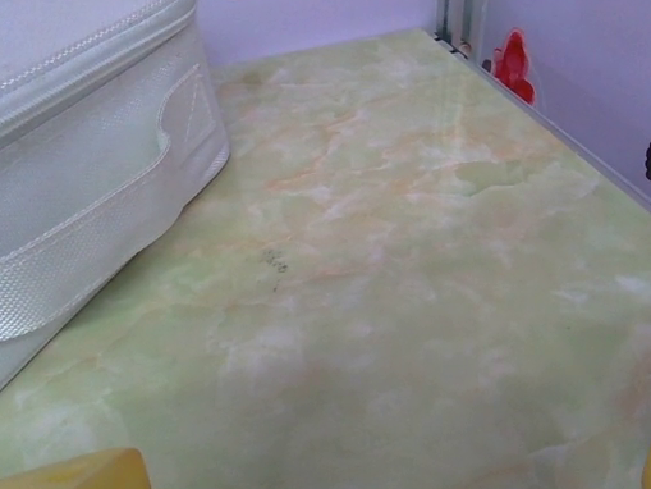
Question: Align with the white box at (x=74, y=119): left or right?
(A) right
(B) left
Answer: B

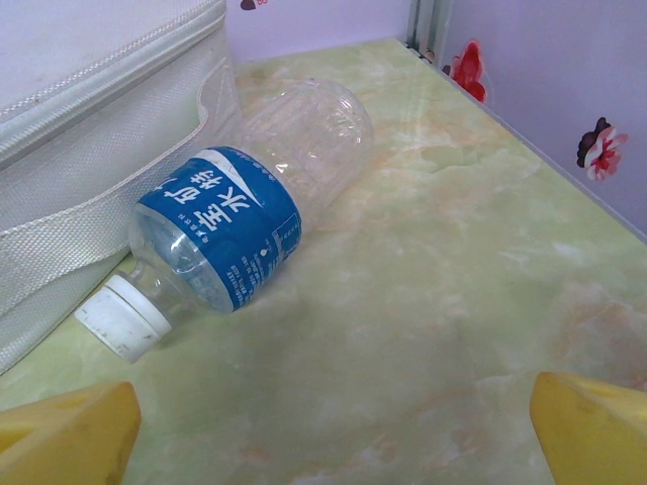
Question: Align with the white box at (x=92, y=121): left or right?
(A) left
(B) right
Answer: A

